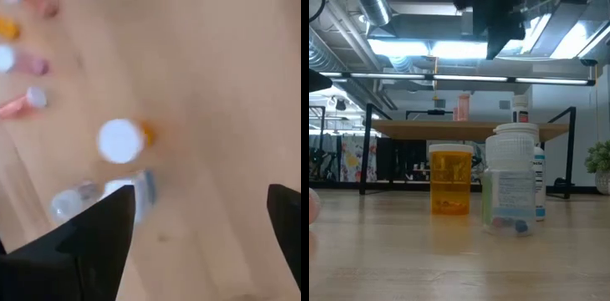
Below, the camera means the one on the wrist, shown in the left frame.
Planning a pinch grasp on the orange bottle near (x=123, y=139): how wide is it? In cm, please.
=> 4.4
